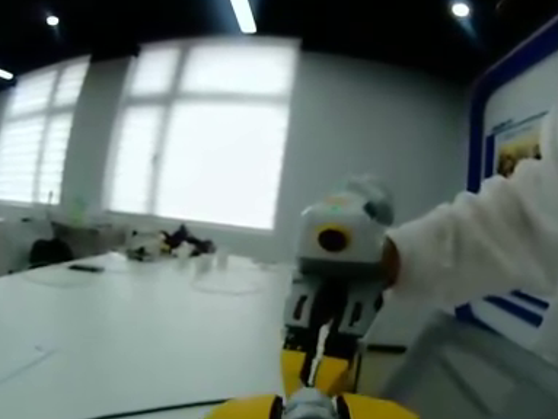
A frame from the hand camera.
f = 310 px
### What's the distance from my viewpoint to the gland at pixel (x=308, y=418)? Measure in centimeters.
8.3 cm.

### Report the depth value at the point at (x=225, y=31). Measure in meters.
2.613 m.

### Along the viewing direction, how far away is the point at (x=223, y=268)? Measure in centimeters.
159.1 cm.

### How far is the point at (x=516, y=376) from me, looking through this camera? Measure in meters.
0.195 m.

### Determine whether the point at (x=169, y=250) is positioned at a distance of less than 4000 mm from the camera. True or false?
True.

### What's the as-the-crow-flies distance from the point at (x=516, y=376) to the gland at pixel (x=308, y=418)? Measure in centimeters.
25.7 cm.

